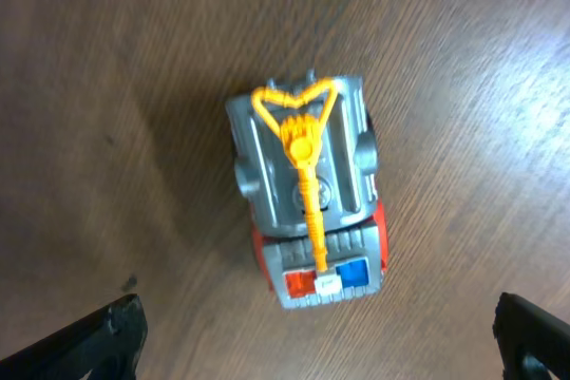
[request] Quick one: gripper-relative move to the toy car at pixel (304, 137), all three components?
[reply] left by 0.2 cm / up by 4.3 cm / forward by 2.5 cm
